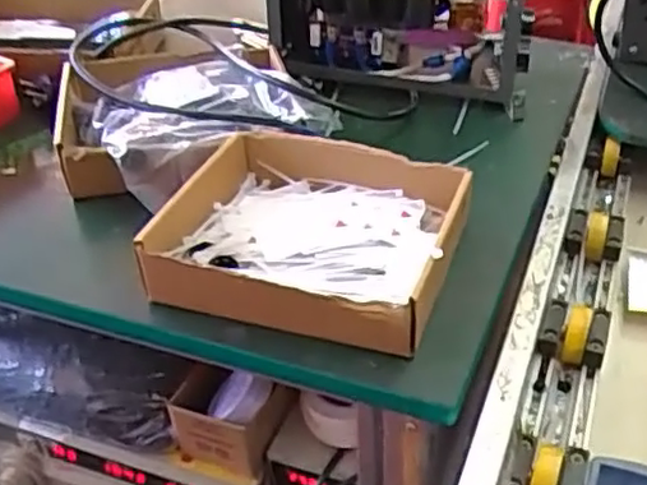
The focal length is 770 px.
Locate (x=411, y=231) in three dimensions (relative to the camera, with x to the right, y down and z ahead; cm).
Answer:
(7.6, -0.9, 64.4)

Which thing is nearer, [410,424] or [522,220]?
[410,424]

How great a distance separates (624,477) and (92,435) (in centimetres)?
52.1

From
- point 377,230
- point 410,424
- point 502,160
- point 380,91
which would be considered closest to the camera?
point 410,424

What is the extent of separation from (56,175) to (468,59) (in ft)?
1.46

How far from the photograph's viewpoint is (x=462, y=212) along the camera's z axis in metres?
0.61

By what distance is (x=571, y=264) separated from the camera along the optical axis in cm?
70.7

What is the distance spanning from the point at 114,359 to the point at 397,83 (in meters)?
0.41

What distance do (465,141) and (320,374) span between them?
0.34 meters

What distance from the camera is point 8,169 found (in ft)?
2.55

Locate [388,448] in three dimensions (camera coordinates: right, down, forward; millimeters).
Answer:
(54, 165, 619)

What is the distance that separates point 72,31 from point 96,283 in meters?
0.40

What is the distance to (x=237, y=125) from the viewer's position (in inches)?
28.63

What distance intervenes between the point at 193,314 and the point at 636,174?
1.715 ft

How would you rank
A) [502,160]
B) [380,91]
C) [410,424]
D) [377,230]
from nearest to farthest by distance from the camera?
[410,424]
[377,230]
[502,160]
[380,91]

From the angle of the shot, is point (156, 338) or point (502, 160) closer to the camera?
point (156, 338)

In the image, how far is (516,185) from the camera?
746 millimetres

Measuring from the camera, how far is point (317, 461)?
74.5cm

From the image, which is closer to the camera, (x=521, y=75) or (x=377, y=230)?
(x=377, y=230)

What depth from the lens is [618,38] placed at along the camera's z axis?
37.20 inches

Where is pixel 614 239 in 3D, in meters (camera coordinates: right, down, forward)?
(0.279, -0.003, 0.705)

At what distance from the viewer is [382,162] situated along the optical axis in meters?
0.68

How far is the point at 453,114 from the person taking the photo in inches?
32.83
